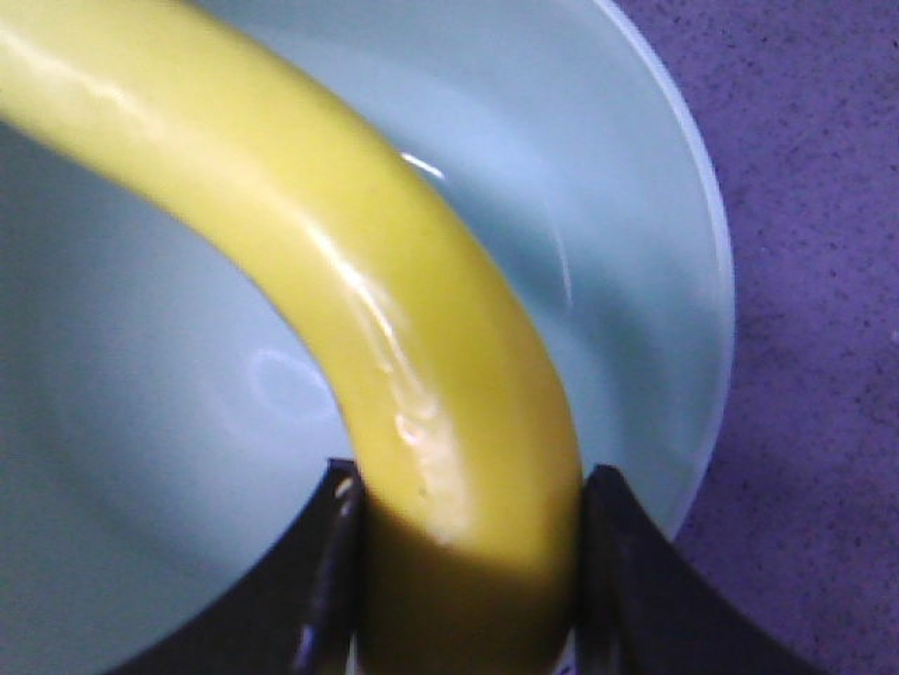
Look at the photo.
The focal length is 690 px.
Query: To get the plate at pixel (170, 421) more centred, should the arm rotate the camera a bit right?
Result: No.
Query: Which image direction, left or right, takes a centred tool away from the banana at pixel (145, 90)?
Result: Right.
